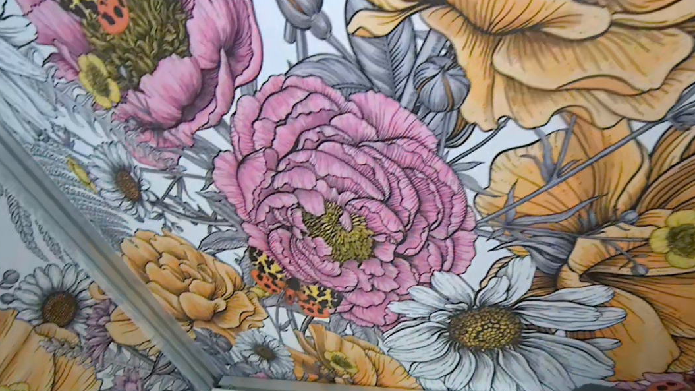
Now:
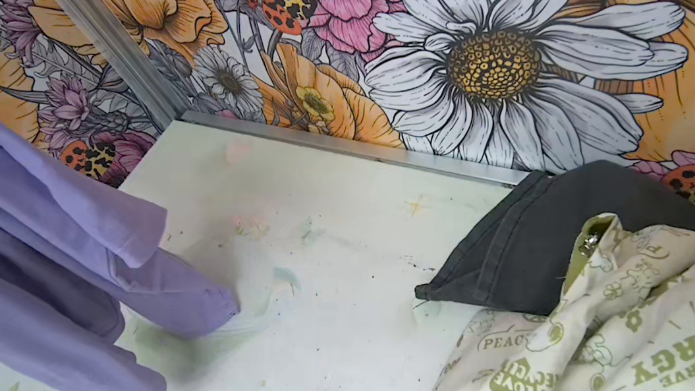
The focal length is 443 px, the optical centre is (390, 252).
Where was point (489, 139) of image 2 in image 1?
[493, 376]
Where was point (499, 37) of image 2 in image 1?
[485, 311]
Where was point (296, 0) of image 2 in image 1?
[325, 297]
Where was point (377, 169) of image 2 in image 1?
out of view
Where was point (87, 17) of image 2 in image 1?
[149, 320]
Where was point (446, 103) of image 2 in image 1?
[453, 354]
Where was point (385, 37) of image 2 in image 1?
[397, 315]
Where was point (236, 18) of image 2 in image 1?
[276, 310]
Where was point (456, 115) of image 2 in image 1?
[462, 361]
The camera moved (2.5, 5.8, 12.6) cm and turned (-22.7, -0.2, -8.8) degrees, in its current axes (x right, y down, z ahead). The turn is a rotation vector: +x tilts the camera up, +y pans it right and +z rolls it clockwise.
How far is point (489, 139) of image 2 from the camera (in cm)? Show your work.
Match in image 1: (493, 376)
Lens distortion: small, but non-square pixels can throw off triangulation
Estimated depth ≈ 54.4 cm
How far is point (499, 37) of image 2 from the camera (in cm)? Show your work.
Match in image 1: (485, 311)
Lens distortion: small, but non-square pixels can throw off triangulation
Estimated depth ≈ 42.9 cm
